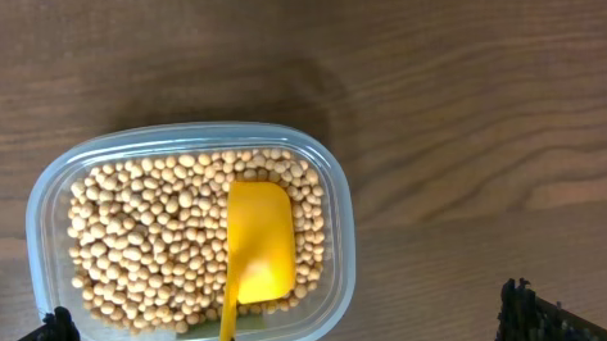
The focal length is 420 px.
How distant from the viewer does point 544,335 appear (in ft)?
0.261

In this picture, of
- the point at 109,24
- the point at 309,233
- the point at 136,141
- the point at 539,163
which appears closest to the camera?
the point at 136,141

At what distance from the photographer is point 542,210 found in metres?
0.322

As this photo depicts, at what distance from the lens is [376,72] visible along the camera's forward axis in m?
0.296

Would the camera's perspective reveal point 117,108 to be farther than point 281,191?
Yes

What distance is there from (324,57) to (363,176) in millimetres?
87

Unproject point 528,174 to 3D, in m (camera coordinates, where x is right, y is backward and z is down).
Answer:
(0.166, -0.319, 0.004)

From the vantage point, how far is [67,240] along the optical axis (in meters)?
0.208

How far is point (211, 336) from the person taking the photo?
0.214 metres

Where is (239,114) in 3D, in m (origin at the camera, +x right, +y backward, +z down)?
(-0.043, -0.280, -0.037)

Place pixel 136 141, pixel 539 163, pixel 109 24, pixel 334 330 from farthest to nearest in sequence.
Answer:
pixel 539 163
pixel 334 330
pixel 109 24
pixel 136 141

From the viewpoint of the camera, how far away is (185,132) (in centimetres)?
20.8

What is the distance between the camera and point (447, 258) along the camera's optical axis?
12.20 inches

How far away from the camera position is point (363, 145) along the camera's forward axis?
0.296 metres

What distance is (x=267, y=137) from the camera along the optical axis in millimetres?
215

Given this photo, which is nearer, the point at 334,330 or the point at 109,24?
the point at 109,24

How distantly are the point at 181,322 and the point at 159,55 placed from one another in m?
0.168

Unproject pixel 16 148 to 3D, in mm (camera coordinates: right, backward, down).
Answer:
(-185, -255, -15)

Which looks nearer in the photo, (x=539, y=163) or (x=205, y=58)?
(x=205, y=58)

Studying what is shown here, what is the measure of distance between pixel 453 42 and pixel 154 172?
0.224 meters

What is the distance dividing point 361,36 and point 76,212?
0.212 m

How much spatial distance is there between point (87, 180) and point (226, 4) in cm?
14.6

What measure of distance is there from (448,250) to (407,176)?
6.4 centimetres
